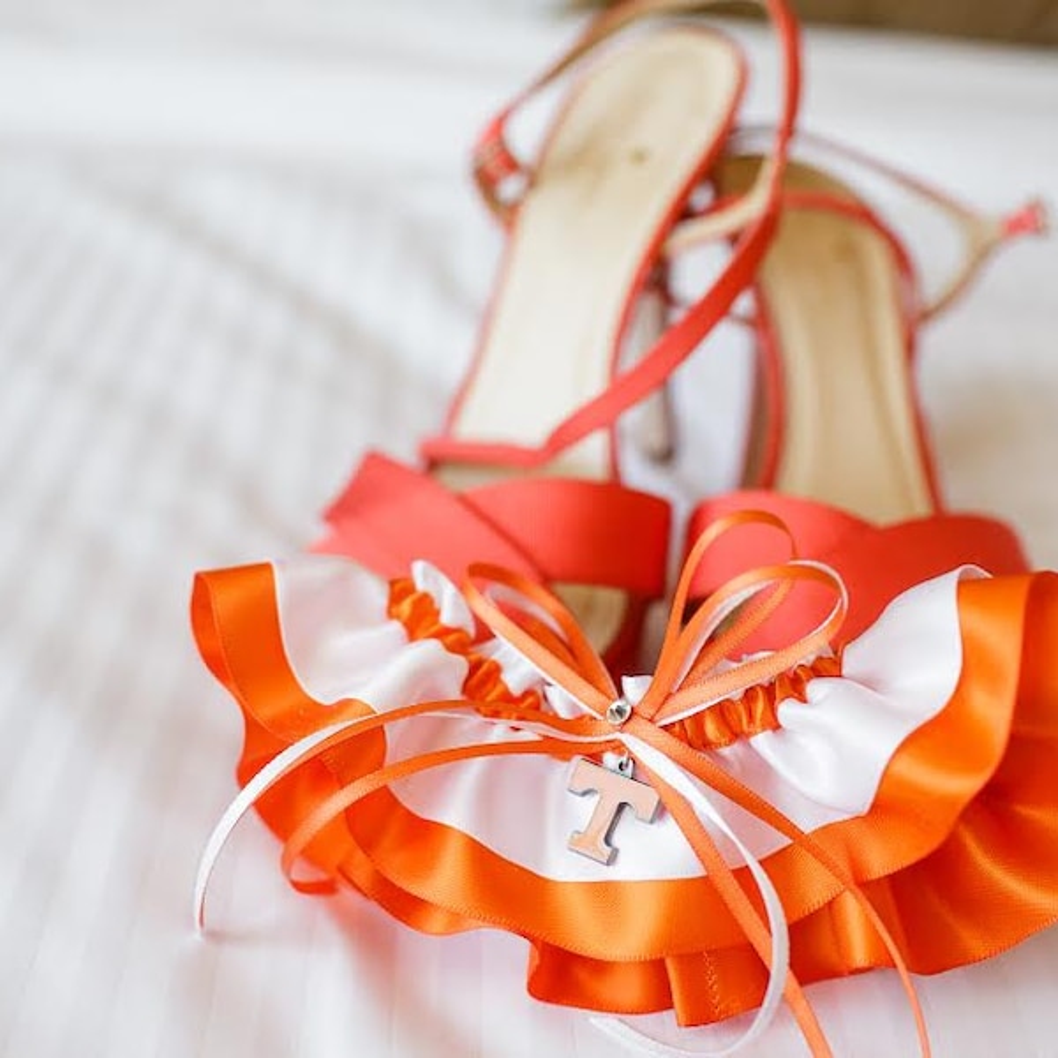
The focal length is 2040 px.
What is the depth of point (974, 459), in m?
0.549
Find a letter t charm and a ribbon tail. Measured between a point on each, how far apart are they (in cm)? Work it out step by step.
Letter t charm: pixel (607, 806), depth ≈ 40.3 cm
Ribbon tail: pixel (283, 771), depth ≈ 39.7 cm
Difference in the image plane ≈ 6.4 cm
Depth difference = 40.3 − 39.7 = 0.6 cm
Distance = √(difference in the image plane² + depth difference²) = √(6.4² + 0.6²) = 6.4 cm
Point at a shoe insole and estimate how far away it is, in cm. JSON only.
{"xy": [593, 251], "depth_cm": 56.6}
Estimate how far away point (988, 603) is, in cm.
38.7
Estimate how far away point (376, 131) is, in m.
0.647
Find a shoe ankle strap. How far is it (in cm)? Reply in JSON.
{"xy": [954, 208], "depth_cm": 53.8}
